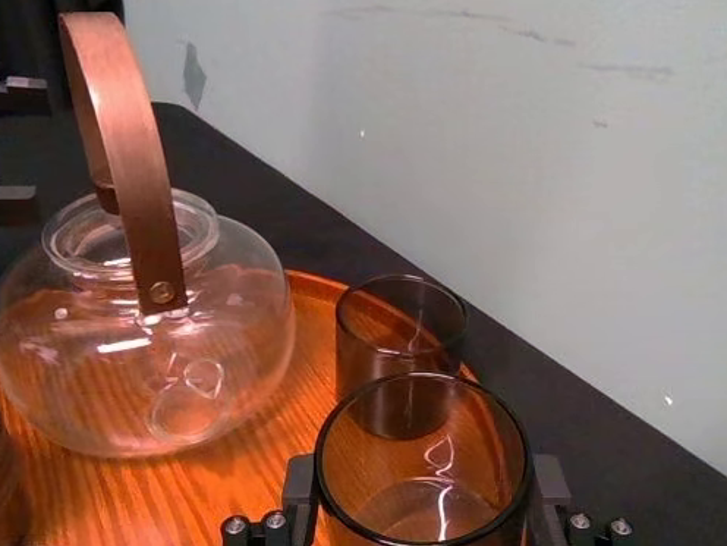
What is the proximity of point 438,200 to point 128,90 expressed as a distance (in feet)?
0.833

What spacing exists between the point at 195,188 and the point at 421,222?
24.3 centimetres

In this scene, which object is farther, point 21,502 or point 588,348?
point 588,348

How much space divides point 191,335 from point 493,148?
0.225m

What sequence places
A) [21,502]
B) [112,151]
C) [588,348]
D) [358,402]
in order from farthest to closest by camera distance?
1. [588,348]
2. [21,502]
3. [112,151]
4. [358,402]

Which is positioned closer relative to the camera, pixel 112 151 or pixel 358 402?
pixel 358 402

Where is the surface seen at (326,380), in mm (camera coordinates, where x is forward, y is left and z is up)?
(336, 21, -63)

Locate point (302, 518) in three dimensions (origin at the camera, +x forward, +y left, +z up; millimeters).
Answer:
(156, 17, -68)

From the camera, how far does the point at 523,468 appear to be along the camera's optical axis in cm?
16.9

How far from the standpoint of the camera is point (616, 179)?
30.8 centimetres

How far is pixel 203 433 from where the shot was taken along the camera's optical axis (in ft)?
0.893

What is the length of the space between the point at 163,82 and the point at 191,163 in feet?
0.870

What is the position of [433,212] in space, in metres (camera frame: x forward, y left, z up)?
(0.437, -0.053, 0.046)

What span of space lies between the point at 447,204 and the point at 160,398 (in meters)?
0.248

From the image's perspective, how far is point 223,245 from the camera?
0.980 ft

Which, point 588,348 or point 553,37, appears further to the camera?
point 588,348

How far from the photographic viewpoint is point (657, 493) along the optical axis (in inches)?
10.95

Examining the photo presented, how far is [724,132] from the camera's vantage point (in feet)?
0.844

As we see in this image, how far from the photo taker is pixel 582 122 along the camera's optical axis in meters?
0.315

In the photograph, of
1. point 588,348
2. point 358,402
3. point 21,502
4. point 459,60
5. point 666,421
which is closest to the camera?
point 358,402

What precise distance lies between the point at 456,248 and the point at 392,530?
26.3 cm

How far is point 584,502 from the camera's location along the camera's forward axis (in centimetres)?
27.3

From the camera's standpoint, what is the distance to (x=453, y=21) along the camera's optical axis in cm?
37.3
